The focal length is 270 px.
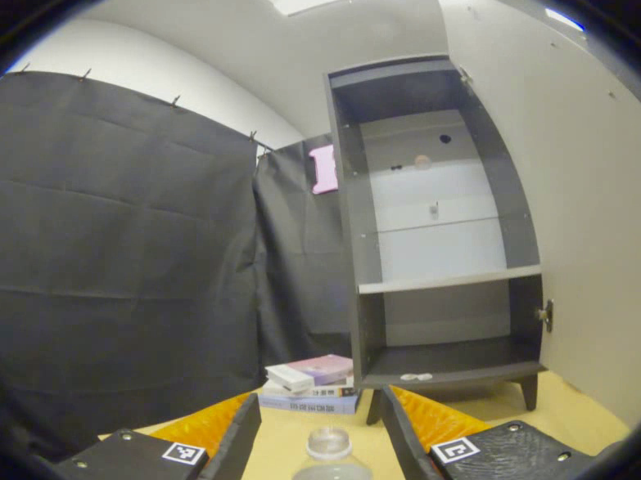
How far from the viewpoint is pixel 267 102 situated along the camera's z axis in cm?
242.6

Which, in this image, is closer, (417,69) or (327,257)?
(417,69)

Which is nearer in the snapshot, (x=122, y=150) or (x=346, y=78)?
(x=346, y=78)

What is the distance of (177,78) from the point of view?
1.43m

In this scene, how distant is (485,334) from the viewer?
57.5cm

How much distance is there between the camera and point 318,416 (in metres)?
0.50

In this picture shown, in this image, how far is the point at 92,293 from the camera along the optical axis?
0.62m

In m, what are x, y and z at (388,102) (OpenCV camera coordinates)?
(0.219, -0.503, 0.713)

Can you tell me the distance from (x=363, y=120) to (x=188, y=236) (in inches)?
34.42

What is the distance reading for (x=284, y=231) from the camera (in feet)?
4.16

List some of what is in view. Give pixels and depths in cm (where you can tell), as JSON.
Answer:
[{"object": "wooden table", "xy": [576, 416]}, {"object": "cabinet", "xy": [445, 228], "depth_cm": 69.7}]

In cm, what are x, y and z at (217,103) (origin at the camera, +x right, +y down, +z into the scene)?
(-83.4, -130.0, 177.0)

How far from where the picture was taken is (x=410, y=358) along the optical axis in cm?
53.5

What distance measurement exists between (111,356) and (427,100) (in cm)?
146.0

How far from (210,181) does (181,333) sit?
2.677ft

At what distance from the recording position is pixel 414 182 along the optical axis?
2.494 ft

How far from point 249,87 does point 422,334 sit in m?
2.74

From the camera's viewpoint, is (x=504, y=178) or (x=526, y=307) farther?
(x=504, y=178)
